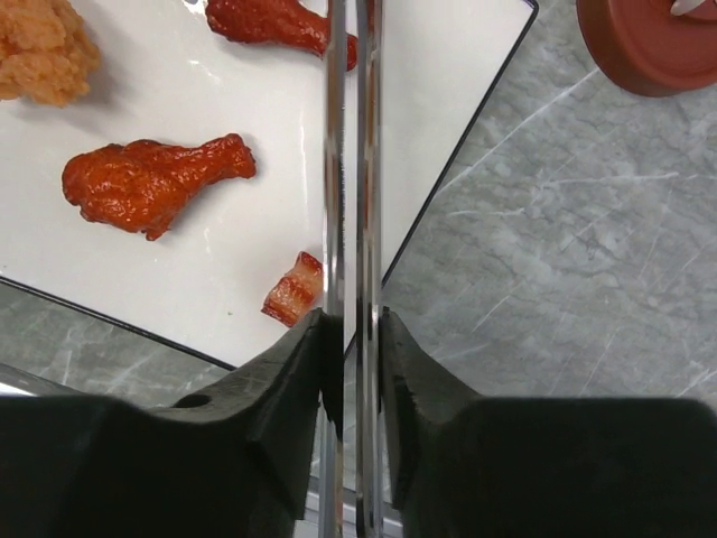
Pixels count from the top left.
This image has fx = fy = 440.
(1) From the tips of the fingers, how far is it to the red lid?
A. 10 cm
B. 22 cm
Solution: B
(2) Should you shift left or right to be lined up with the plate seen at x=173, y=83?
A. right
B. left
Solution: B
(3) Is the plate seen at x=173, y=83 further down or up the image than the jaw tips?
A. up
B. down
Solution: A
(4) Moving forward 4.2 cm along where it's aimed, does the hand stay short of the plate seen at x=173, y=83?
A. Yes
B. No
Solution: A
